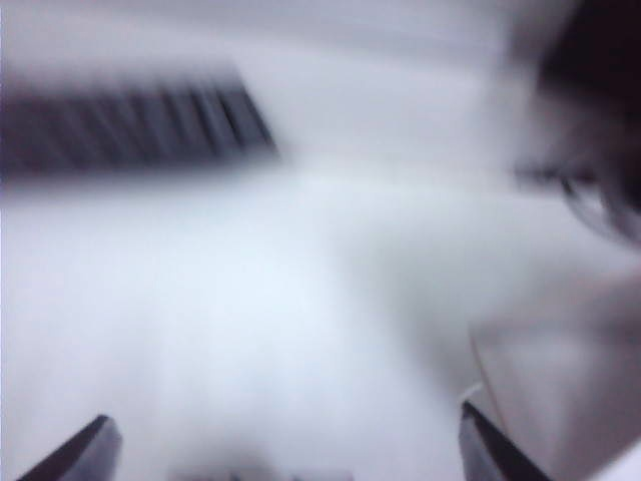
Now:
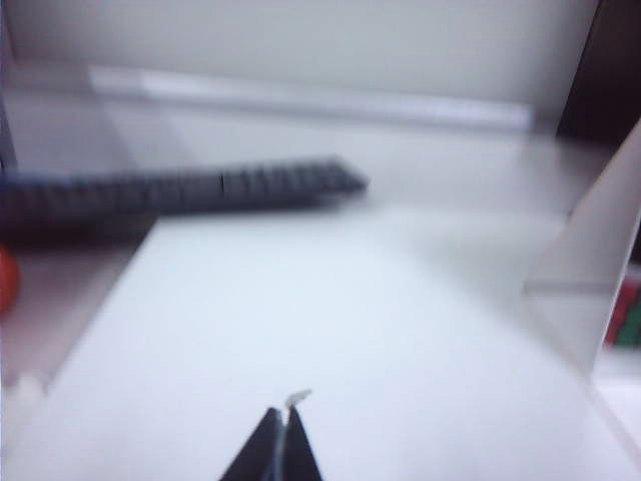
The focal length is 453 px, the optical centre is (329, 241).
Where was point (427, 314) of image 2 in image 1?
[336, 397]
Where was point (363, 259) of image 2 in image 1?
[248, 270]
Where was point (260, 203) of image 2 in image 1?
[80, 151]
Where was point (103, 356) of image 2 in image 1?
out of view
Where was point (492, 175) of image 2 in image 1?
[440, 100]
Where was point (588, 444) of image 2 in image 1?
out of view
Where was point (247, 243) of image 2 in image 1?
[48, 240]
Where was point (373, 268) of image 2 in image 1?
[262, 291]
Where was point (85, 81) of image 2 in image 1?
out of view
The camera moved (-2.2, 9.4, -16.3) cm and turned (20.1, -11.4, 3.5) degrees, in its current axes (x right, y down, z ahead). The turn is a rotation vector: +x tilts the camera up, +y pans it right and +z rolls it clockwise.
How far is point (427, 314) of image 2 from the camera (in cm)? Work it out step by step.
Same point in image 1: (336, 397)
Lens distortion: small
With the camera's turn undone = (336, 397) rotated by (-20.1, 11.4, -3.5) degrees = (458, 614)
Shift in y = 614 - 314 = 300 px
Pixels from centre = 614 - 241 = 373 px
Depth = (focal length * move down - pixels from centre * move ahead) / shift = (453 * 9.4 - 373 * (-16.3)) / 300 = (4258.2 - (-6079.9)) / 300 = 10338.1 / 300 = 34.5 cm
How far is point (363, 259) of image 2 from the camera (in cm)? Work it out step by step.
Same point in image 1: (248, 270)
Lens distortion: small
With the camera's turn undone = (248, 270) rotated by (-20.1, 11.4, -3.5) degrees = (344, 442)
Shift in y = 442 - 259 = 183 px
Pixels from centre = 442 - 241 = 201 px
Depth = (focal length * move down - pixels from centre * move ahead) / shift = (453 * 9.4 - 201 * (-16.3)) / 183 = (4258.2 - (-3276.3)) / 183 = 7534.5 / 183 = 41.2 cm
